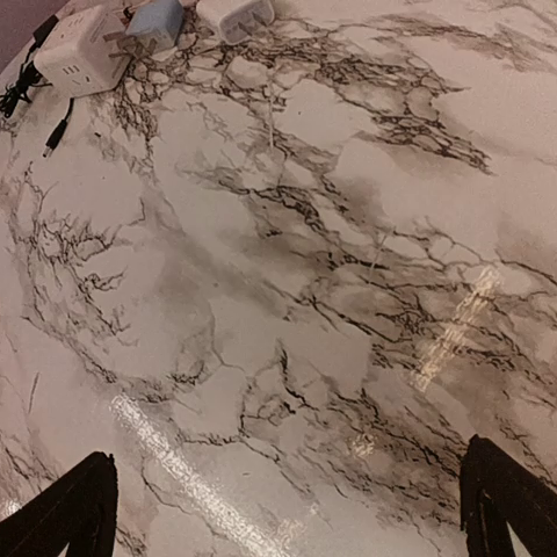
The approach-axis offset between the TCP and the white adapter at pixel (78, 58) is 227 millimeters.
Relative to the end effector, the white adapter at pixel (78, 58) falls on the left.
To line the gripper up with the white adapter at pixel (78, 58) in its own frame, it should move 149 millimeters left and 126 millimeters up.
